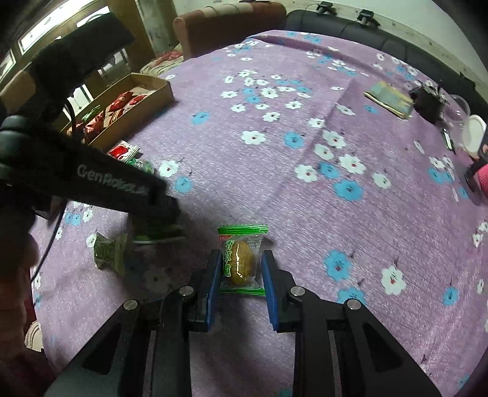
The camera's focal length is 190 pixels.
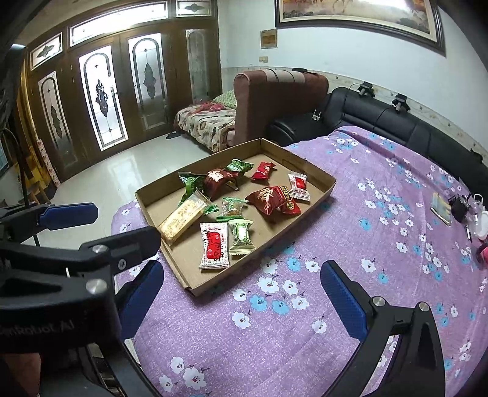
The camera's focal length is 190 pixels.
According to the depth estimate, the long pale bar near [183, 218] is 26.4 cm from the camera.
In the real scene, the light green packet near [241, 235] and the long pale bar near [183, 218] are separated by 8.9 cm, point to point.
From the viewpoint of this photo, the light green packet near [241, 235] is 24.6 cm away.
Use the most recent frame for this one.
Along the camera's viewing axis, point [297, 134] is 126.8 cm out.
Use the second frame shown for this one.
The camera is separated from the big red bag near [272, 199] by 27.9 cm.
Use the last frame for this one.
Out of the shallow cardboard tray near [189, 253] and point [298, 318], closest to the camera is point [298, 318].
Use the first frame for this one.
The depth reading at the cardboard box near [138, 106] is 21.8 cm.
